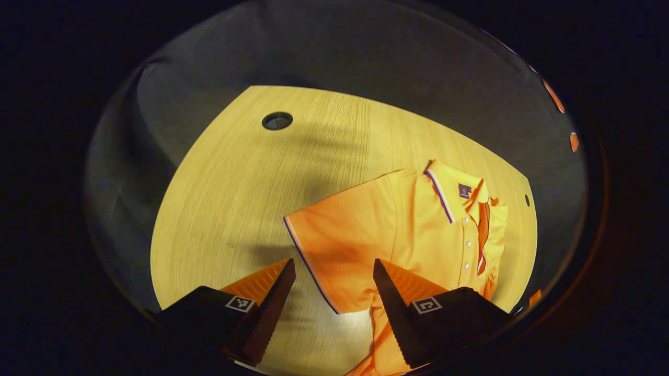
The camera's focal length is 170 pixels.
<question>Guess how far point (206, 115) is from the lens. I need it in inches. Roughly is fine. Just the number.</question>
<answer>11</answer>
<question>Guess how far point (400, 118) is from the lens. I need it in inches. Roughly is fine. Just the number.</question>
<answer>13</answer>
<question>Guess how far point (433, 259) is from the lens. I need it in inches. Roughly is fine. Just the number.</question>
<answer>7</answer>
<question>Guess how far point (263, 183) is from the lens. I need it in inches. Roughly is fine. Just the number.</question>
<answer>8</answer>
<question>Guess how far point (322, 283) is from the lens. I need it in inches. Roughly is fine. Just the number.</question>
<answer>6</answer>
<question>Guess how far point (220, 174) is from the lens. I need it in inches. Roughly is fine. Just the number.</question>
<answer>8</answer>
